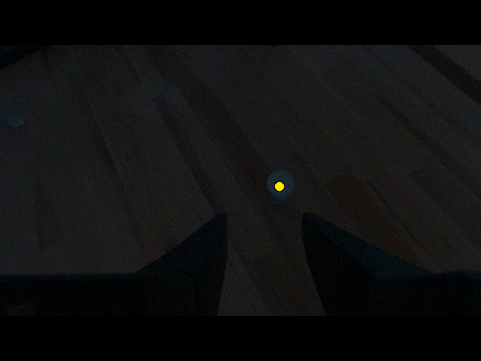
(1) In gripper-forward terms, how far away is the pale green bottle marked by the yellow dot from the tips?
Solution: 12.7 cm
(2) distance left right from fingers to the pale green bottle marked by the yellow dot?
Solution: 2.4 cm to the right
